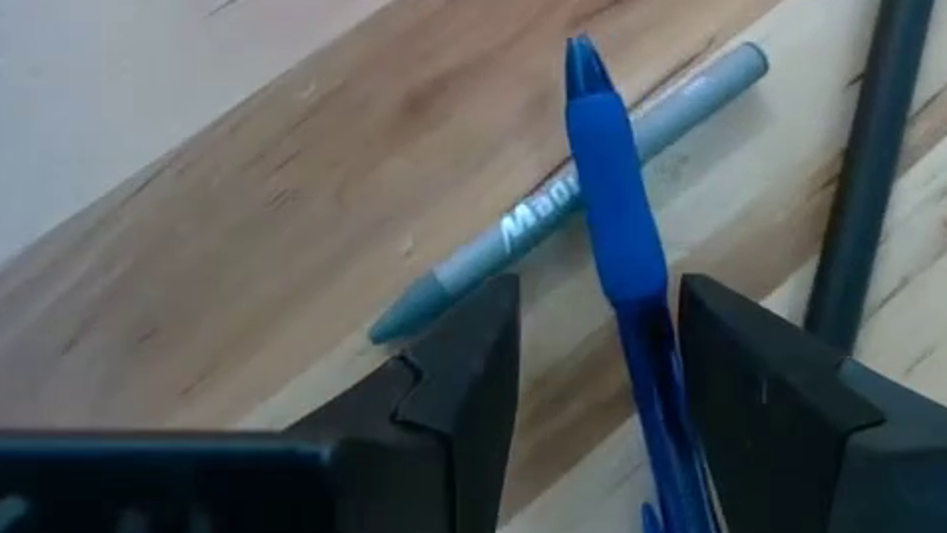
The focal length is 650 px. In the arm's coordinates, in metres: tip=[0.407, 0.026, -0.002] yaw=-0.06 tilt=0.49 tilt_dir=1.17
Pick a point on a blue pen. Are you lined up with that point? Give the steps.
Blue pen: at (623, 239)
Spot straight below the gripper: (607, 305)
Offset right in the image ~ 0.002 m
Offset up in the image ~ 0.011 m
Image right, in the arm's axes = (cos(yaw), sin(yaw)) = (cos(-0.06), sin(-0.06)) = (0.998, -0.060)
Image up, in the arm's axes = (-sin(yaw), cos(yaw)) = (0.060, 0.998)
Move = offset right * image right + offset up * image up = 0.002 * (0.998, -0.060) + 0.011 * (0.060, 0.998) = (0.003, 0.011) m
Target = tip + move = (0.407, 0.026) + (0.003, 0.011) = (0.410, 0.037) m
Distance to move = sqrt(0.003**2 + 0.011**2) = 0.011 m
Lined up (within 0.02 m)? 0.011 < 0.02, so yes
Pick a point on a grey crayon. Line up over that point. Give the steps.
Grey crayon: at (691, 102)
Spot straight below the gripper: (607, 305)
Offset right in the image ~ 0.019 m
Offset up in the image ~ 0.038 m
Image right, in the arm's axes = (cos(yaw), sin(yaw)) = (cos(-0.06), sin(-0.06)) = (0.998, -0.060)
Image up, in the arm's axes = (-sin(yaw), cos(yaw)) = (0.060, 0.998)
Move = offset right * image right + offset up * image up = 0.019 * (0.998, -0.060) + 0.038 * (0.060, 0.998) = (0.021, 0.037) m
Target = tip + move = (0.407, 0.026) + (0.021, 0.037) = (0.428, 0.063) m
Distance to move = sqrt(0.021**2 + 0.037**2) = 0.043 m
Lined up already (within 0.02 m)? 0.043 >= 0.02, so no
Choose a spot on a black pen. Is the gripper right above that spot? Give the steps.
Black pen: at (872, 156)
Spot straight below the gripper: (607, 305)
Offset right in the image ~ 0.055 m
Offset up in the image ~ 0.028 m
Image right, in the arm's axes = (cos(yaw), sin(yaw)) = (cos(-0.06), sin(-0.06)) = (0.998, -0.060)
Image up, in the arm's axes = (-sin(yaw), cos(yaw)) = (0.060, 0.998)
Move = offset right * image right + offset up * image up = 0.055 * (0.998, -0.060) + 0.028 * (0.060, 0.998) = (0.057, 0.025) m
Target = tip + move = (0.407, 0.026) + (0.057, 0.025) = (0.464, 0.051) m
Distance to move = sqrt(0.057**2 + 0.025**2) = 0.062 m
Lined up (within 0.02 m)? 0.062 >= 0.02, so no
